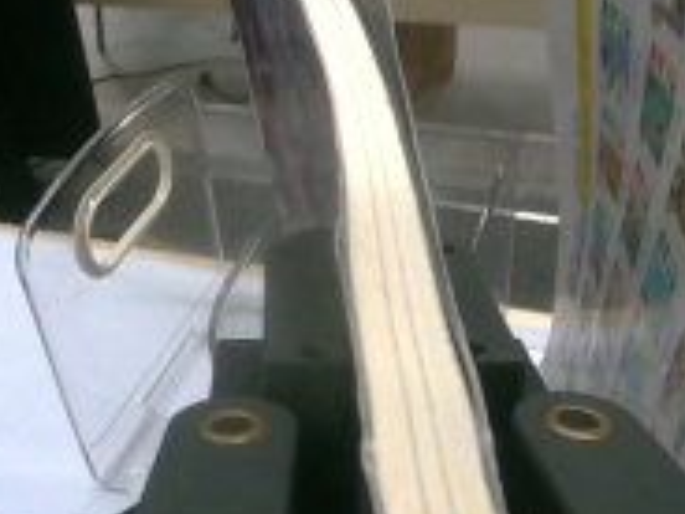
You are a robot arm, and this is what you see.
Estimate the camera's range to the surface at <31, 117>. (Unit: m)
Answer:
1.507 metres
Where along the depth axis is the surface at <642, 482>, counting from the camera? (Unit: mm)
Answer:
66 millimetres
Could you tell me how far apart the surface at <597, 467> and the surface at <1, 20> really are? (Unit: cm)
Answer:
151.9 centimetres
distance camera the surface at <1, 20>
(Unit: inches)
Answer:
54.4 inches
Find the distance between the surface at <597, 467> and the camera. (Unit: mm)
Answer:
67 millimetres
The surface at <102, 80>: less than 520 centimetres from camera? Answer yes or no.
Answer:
Yes
